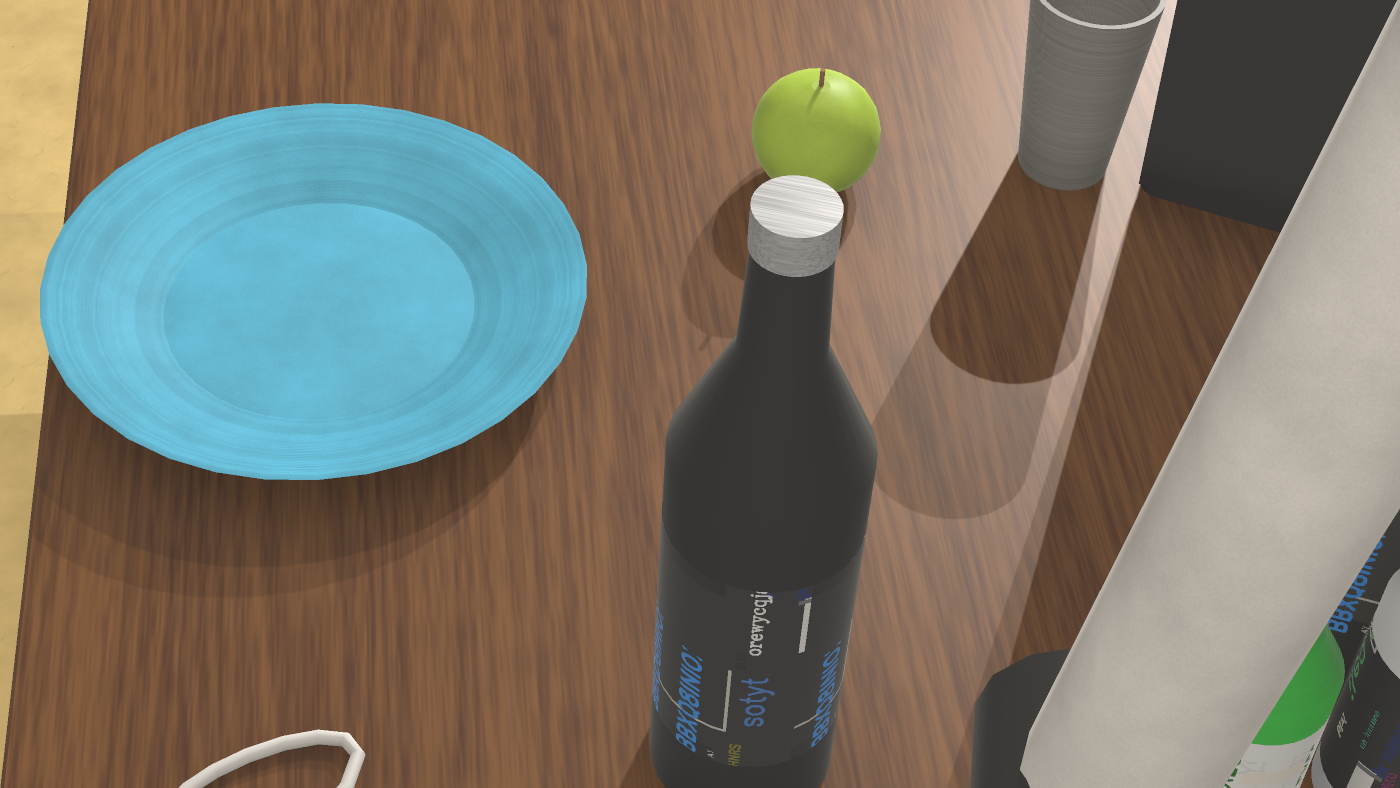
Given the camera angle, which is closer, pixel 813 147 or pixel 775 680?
pixel 775 680

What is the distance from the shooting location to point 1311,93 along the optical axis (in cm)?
108.9

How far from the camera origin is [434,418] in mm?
1054

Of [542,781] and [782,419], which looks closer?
[782,419]

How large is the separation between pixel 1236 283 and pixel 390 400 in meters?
0.430

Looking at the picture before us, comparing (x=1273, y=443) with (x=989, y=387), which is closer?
(x=1273, y=443)

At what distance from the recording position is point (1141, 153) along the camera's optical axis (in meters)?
1.227

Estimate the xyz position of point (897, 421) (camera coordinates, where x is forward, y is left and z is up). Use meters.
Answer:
(1.084, -0.093, -0.013)

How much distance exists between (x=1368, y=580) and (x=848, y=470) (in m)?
0.259

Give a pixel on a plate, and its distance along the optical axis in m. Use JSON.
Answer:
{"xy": [313, 291], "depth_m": 1.119}

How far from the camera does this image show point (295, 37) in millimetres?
1261

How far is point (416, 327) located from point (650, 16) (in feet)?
0.915

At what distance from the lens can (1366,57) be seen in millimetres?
1054

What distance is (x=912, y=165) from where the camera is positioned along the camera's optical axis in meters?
1.212

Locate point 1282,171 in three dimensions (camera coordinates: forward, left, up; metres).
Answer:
(1.146, -0.291, 0.111)

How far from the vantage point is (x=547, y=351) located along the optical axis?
1.075 m

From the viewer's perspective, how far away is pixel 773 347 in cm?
76.1

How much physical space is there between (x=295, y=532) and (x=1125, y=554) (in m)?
0.471
